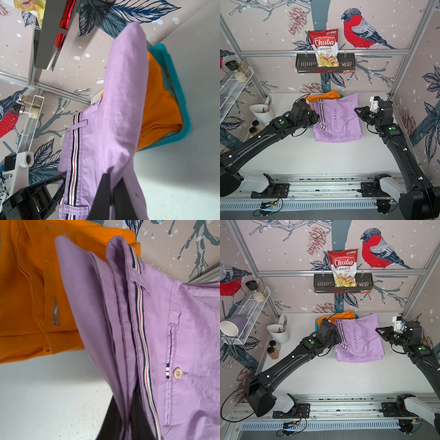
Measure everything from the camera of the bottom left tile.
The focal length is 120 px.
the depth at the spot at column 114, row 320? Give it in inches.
3.5 in
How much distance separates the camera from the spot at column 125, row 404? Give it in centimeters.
7.5 cm
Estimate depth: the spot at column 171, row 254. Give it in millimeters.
538 mm
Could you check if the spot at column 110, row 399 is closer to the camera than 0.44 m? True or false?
true
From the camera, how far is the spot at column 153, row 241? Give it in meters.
0.485 m
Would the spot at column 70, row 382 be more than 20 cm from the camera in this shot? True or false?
true
